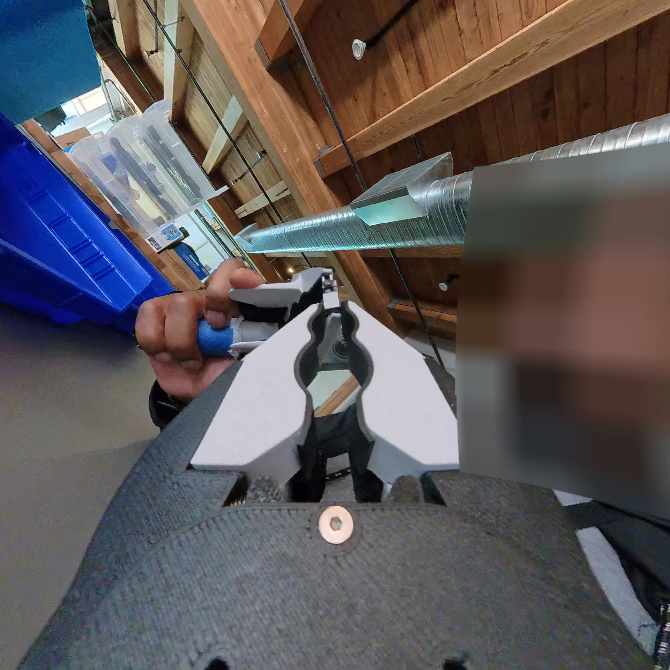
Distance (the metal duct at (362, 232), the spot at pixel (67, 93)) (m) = 2.4
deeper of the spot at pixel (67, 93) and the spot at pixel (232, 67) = spot at pixel (232, 67)
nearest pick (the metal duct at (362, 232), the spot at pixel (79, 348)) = spot at pixel (79, 348)
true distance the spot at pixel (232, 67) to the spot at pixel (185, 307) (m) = 4.1
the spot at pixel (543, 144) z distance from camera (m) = 2.0
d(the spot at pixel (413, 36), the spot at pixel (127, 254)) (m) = 3.0
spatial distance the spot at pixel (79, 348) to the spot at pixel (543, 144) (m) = 2.8
